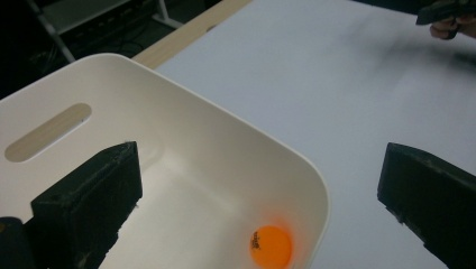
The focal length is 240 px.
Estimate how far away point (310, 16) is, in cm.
56.1
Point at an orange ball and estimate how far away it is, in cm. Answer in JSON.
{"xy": [269, 243], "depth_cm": 25.4}
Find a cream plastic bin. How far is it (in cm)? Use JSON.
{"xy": [228, 183], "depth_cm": 27.9}
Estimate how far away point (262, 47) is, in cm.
49.6
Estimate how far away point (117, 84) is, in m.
0.262
